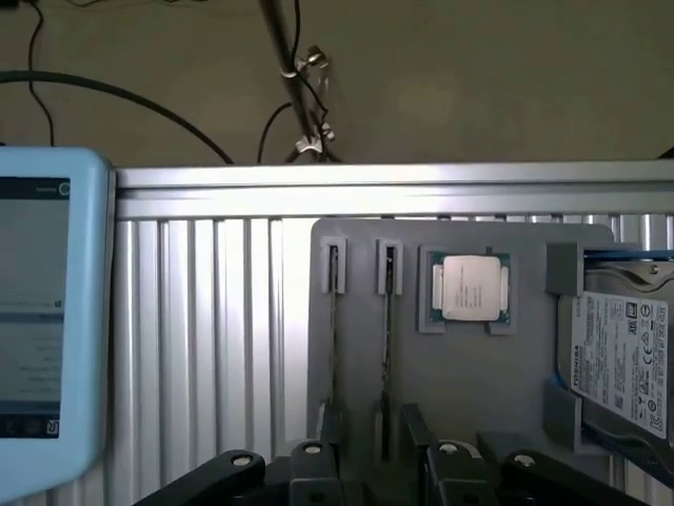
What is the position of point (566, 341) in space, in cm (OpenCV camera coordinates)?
(14.7, 5.3, 26.3)

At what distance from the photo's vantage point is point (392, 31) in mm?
1159

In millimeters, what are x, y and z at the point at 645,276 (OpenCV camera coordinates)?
(151, 9, 200)

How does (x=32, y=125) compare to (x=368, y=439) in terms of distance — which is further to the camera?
(x=32, y=125)

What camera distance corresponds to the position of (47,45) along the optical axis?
116.8 cm

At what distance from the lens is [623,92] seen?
1.142 m

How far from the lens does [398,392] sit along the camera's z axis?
0.281 m

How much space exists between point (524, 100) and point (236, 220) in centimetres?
111.6

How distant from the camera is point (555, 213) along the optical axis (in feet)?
0.957

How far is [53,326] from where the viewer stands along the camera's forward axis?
0.260 metres

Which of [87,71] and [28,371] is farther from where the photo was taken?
[87,71]

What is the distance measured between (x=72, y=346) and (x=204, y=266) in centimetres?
9.6

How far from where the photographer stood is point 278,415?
29.3 cm

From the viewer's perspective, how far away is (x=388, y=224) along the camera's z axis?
28.6cm

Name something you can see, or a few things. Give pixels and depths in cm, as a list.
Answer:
- ram [385, 336]: 27.8 cm
- processor [464, 287]: 27.0 cm
- ribbed desk [211, 316]: 29.5 cm
- grey holder [504, 370]: 28.1 cm

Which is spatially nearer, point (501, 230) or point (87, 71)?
point (501, 230)

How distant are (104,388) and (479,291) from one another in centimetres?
25.4

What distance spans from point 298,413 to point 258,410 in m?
0.029
